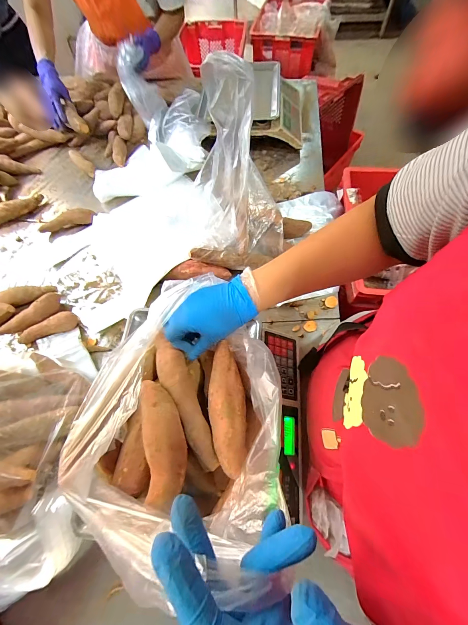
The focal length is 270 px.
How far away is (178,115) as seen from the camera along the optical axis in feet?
2.614

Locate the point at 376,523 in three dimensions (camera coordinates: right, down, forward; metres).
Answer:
(0.099, 0.146, 0.187)

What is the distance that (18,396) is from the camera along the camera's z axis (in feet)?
1.497

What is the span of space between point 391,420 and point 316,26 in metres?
2.139

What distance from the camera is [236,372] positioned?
1.216 feet

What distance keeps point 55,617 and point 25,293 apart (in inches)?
22.64

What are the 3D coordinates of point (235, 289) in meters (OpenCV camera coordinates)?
(0.002, -0.030, 0.351)

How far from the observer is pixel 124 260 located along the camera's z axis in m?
0.664

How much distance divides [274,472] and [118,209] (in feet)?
2.370

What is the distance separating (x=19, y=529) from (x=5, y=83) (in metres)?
1.449

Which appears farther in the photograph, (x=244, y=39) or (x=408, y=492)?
(x=244, y=39)

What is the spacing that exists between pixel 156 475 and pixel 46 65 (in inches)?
43.38

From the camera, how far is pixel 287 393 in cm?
48.3

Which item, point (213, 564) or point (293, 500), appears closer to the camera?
point (213, 564)

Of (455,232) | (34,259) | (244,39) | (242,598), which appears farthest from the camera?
(244,39)

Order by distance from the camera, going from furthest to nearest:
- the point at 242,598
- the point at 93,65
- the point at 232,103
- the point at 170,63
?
the point at 93,65
the point at 170,63
the point at 232,103
the point at 242,598

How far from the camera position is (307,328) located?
22.79 inches

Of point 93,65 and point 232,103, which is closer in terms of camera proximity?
point 232,103

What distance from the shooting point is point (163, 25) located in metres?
0.824

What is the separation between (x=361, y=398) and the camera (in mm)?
211

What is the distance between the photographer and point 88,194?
81.6 cm

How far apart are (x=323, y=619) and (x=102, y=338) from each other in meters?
0.576

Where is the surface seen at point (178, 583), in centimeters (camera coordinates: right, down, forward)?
(-2.9, 14.1, 14.0)
